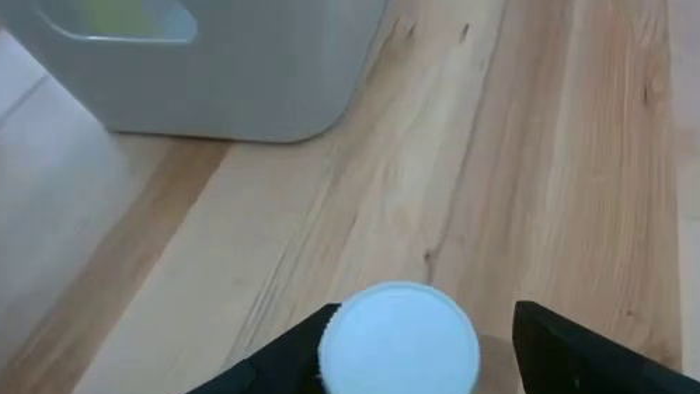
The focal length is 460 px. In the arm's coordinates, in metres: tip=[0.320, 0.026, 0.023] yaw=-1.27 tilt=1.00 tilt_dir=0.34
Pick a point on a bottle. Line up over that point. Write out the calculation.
Bottle: pixel (399, 359)
Spot straight below the gripper: (433, 377)
Error right in the picture ≈ -0.007 m
Error up in the picture ≈ -0.020 m, ignoring height (the point only appears above the landing spot because of the viewpoint)
Picture right, in the arm's axes = (cos(yaw), sin(yaw)) = (cos(-1.27), sin(-1.27)) = (0.296, -0.955)
Picture up, in the arm's axes = (-sin(yaw), cos(yaw)) = (0.955, 0.296)
Move = error right × picture right + error up × picture up = -0.007 × (0.296, -0.955) + (-0.020) × (0.955, 0.296) = (-0.021, 0.001) m
Target = tip + move = (0.320, 0.026) + (-0.021, 0.001) = (0.299, 0.027) m
Length of the move = √((-0.021)² + 0.001²) = 0.021 m
Lined up before moving (within 0.02 m)? 0.021 ≥ 0.02, so no
